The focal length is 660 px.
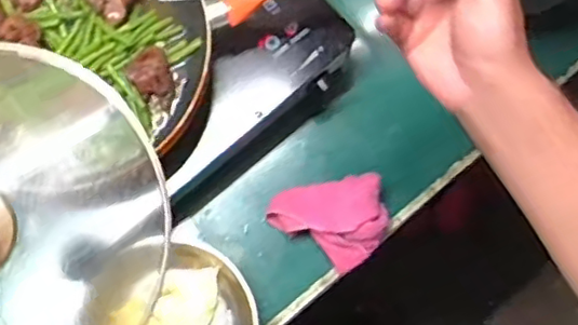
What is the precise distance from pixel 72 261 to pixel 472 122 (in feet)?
1.478

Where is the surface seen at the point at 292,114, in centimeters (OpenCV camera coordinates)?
(0.2, -5.0, 70.2)

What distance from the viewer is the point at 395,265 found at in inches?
61.51

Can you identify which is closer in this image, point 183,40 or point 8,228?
point 8,228

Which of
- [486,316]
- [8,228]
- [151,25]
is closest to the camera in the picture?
[8,228]

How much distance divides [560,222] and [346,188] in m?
0.257

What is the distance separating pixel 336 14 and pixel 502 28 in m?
0.281

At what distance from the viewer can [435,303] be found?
155.9 centimetres

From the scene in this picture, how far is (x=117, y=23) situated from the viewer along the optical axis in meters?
0.656

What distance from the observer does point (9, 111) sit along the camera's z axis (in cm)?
64.3

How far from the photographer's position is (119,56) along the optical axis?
2.118 ft

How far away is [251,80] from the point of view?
2.234 ft

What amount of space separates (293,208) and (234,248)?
0.076 metres

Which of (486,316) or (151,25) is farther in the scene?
(486,316)

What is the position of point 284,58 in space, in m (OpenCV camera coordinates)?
(-0.006, -0.106, 0.676)

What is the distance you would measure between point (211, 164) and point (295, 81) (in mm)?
122

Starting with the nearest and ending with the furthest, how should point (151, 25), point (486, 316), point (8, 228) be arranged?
point (8, 228)
point (151, 25)
point (486, 316)

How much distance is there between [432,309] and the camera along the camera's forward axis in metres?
1.559

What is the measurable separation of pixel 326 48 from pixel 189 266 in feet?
0.877

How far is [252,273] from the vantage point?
693 millimetres

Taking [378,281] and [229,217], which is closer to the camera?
[229,217]

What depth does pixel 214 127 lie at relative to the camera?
687 mm

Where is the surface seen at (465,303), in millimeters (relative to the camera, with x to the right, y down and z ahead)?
(406, 330, 1559)
